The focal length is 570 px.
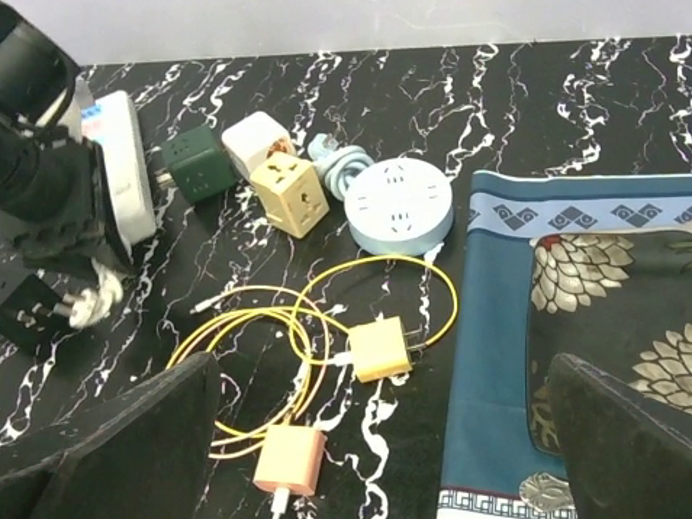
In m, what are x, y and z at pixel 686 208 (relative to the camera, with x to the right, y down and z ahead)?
(0.298, -0.046, 0.476)

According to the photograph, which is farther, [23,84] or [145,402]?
[23,84]

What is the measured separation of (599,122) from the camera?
576mm

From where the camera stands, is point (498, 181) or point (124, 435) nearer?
point (124, 435)

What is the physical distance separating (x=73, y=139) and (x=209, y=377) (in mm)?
407

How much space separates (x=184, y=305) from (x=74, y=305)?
0.095 metres

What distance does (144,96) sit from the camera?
83.6cm

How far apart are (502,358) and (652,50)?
44.2 cm

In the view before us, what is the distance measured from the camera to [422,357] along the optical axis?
17.79 inches

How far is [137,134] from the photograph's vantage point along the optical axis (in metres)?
0.702

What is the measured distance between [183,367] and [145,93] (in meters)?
0.792

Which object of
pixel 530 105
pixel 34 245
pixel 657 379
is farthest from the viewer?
pixel 530 105

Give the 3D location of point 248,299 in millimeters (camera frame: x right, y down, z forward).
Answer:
(-90, 38, 539)

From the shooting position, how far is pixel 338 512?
0.390 metres

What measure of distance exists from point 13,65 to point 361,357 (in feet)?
0.994

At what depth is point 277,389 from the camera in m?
0.468

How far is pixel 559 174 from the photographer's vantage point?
1.782 ft

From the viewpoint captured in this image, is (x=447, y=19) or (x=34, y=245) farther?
(x=447, y=19)

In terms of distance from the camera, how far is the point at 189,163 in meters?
0.607

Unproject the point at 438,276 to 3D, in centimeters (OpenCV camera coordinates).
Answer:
(8.3, 1.5, 50.0)

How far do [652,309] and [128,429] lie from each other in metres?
0.415

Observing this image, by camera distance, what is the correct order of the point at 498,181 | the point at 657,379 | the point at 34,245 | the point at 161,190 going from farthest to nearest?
the point at 161,190
the point at 498,181
the point at 34,245
the point at 657,379

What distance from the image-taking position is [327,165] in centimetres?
56.2
